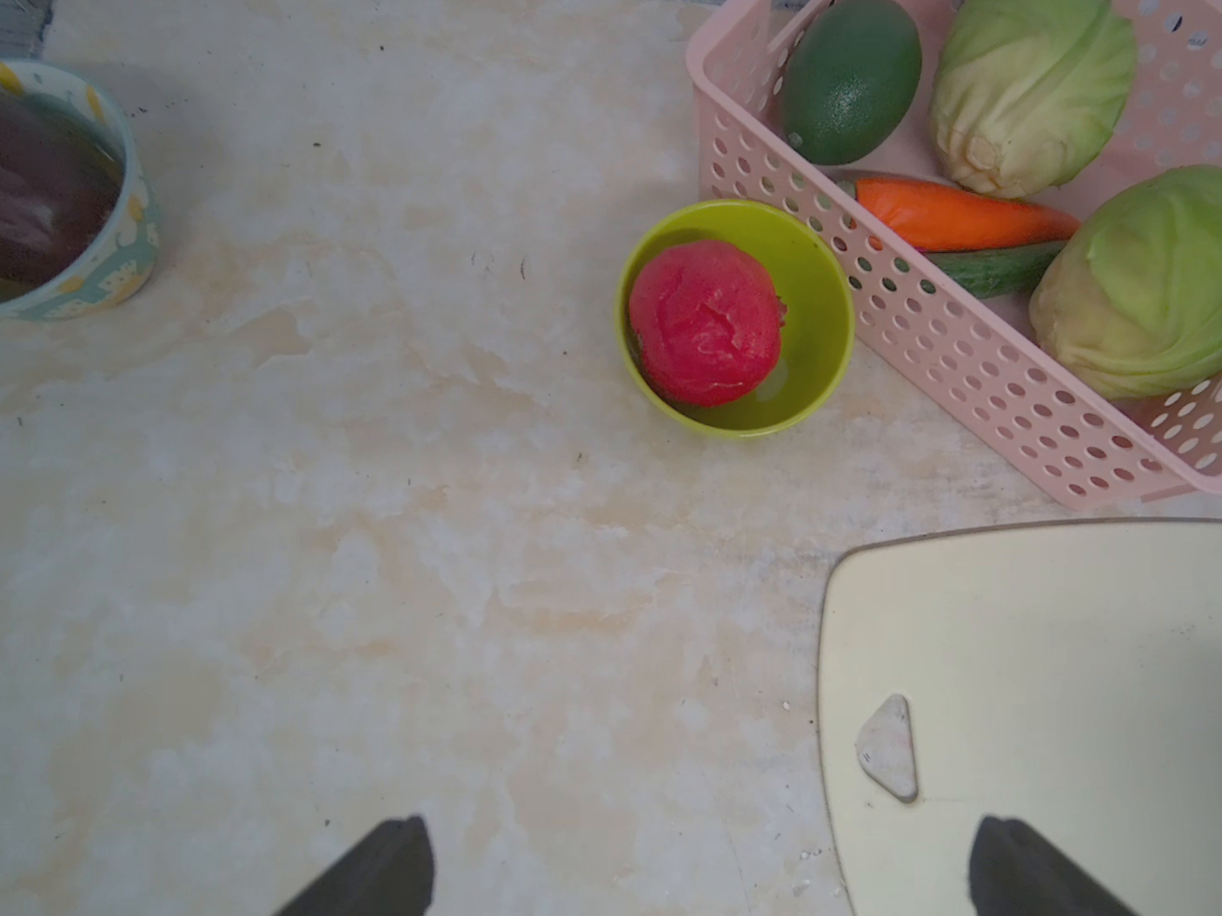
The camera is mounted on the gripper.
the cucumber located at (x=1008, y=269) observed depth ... 30.8 centimetres.
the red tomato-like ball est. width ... 6.4 centimetres.
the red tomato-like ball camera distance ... 24.6 centimetres.
